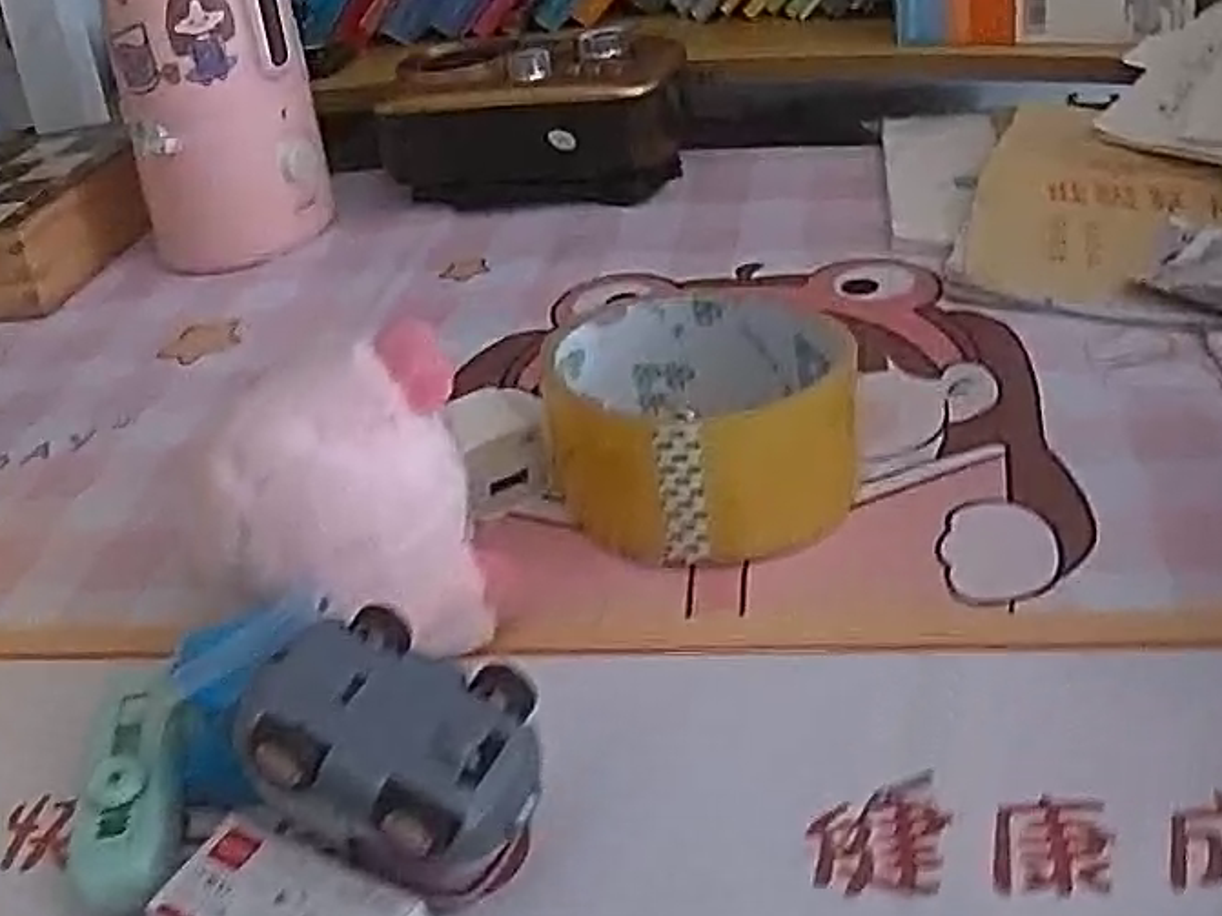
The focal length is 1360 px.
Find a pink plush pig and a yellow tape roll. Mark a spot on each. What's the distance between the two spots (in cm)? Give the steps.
Pink plush pig: pixel (357, 508), depth ~ 29.6 cm
Yellow tape roll: pixel (702, 436), depth ~ 33.5 cm
Offset in the image plane ~ 7.9 cm
Depth offset = 33.5 - 29.6 = 3.9 cm
Distance = sqrt(offset in the image plane**2 + depth offset**2) = sqrt(7.9**2 + 3.9**2) = 8.8 cm
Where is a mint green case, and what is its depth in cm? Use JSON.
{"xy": [124, 805], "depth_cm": 28.6}
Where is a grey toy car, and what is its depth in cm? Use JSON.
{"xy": [394, 753], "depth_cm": 25.7}
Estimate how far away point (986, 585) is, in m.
0.345
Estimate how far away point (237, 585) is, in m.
0.298
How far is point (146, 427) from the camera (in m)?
0.455
